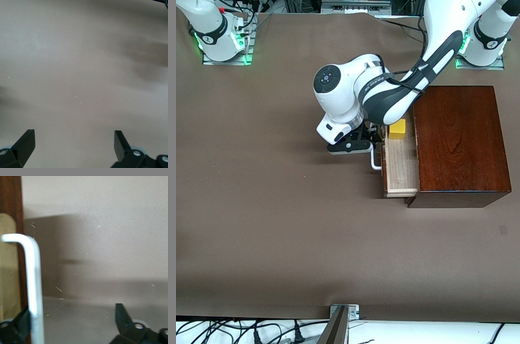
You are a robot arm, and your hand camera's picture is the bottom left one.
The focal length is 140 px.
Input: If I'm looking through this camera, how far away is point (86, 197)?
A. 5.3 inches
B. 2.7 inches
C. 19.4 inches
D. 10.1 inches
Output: D
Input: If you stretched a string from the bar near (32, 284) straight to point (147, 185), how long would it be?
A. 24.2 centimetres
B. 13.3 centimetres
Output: A
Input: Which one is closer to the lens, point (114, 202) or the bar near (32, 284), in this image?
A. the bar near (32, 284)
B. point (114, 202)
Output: A
